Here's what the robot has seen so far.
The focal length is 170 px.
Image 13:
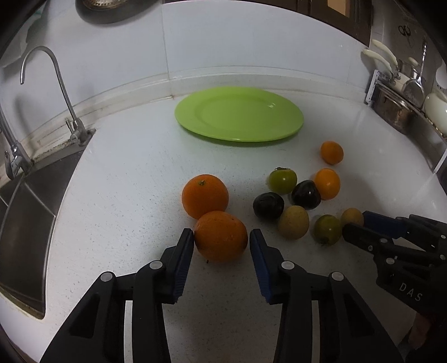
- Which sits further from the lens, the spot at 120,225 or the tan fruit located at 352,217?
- The spot at 120,225.
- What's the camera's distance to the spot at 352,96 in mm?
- 428 millimeters.
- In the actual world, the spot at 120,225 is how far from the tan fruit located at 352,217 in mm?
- 229 millimeters.
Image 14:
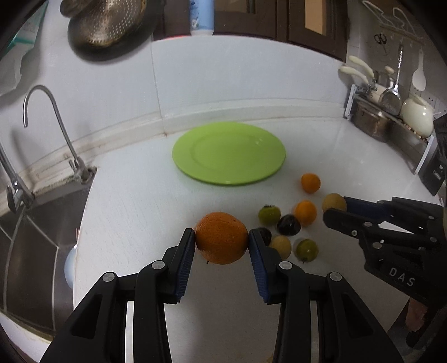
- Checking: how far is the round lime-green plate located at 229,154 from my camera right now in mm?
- 331 millimeters.
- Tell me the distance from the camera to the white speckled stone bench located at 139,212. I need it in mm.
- 239 millimeters.
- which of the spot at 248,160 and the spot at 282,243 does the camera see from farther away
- The spot at 248,160.
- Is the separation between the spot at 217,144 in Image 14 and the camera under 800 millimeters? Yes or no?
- Yes.
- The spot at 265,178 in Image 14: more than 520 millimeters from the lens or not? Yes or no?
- No.
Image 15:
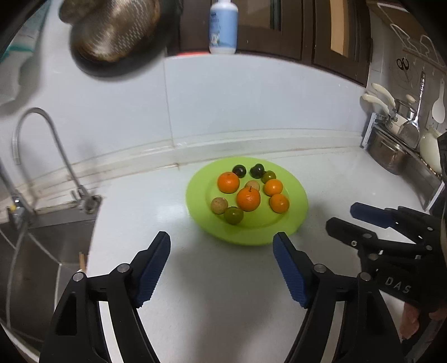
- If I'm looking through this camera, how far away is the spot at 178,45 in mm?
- 276 millimeters.
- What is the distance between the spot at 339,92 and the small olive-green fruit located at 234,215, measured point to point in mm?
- 494 millimeters.
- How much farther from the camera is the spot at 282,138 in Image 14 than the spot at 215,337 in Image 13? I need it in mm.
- 298 millimeters.
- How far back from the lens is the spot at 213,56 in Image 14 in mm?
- 322 millimeters.
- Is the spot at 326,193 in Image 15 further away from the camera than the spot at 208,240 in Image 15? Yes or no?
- Yes.
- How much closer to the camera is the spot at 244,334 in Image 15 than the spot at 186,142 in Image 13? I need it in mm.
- 86 millimeters.
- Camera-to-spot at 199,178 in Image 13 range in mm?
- 143 millimeters.
